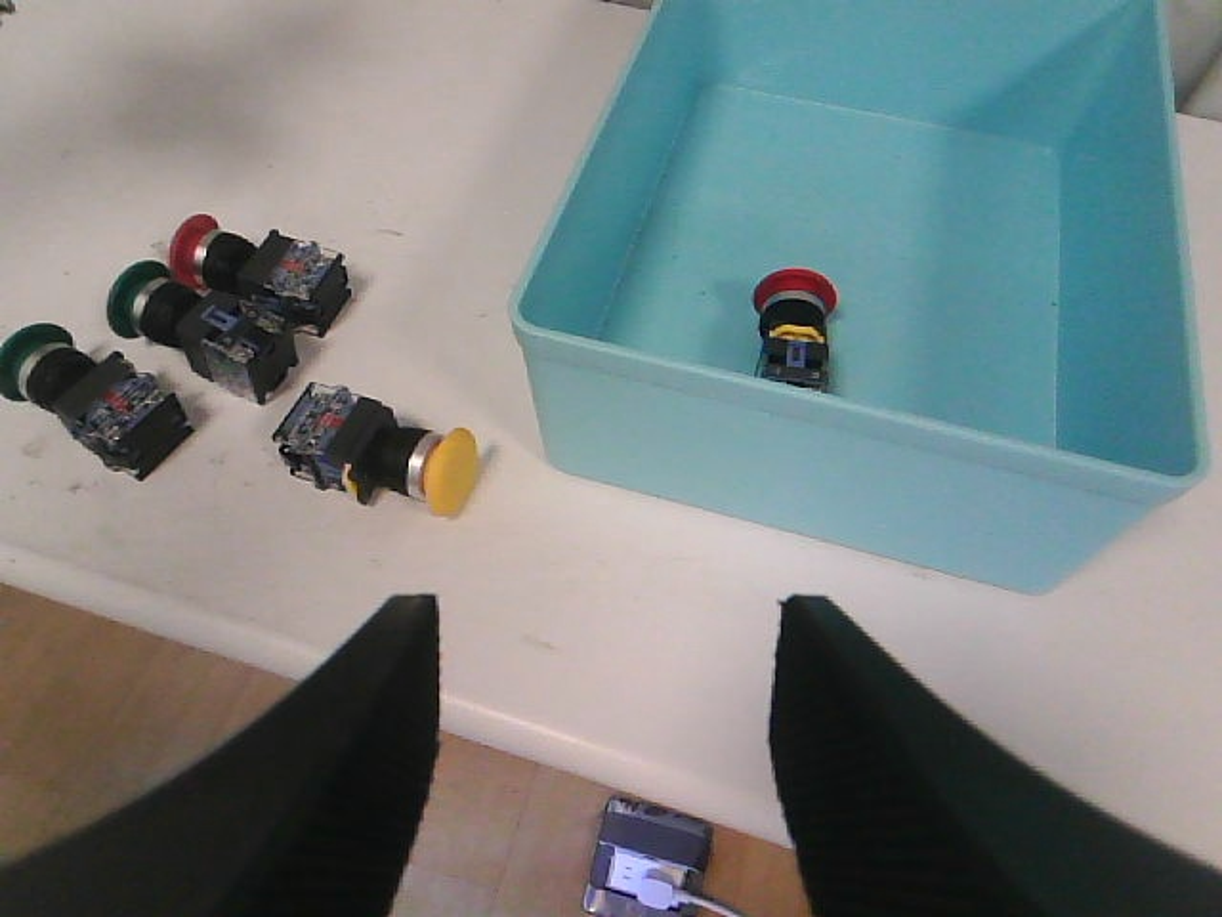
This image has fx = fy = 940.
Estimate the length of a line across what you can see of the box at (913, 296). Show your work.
Real span ≈ 24.9 cm
Endpoints: (518, 296), (1190, 296)
Span in the image = 1190 - 518 = 672 px
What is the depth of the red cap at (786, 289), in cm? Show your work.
Real span ≈ 3.7 cm
Endpoints: (757, 288), (837, 292)
Span in the image = √((837 - 757)² + (292 - 288)²) = 80 px
Depth = focal length × real span / span in the image = 940 × 3.7 / 80 = 43.5 cm
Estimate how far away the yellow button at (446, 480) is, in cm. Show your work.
Real span ≈ 3.6 cm
Endpoints: (432, 509), (470, 432)
Span in the image = √((470 - 432)² + (509 - 432)²) = 86 px
Depth = focal length × real span / span in the image = 940 × 3.6 / 86 = 39.3 cm
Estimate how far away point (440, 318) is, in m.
0.473
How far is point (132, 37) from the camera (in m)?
0.595
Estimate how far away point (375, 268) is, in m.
0.491
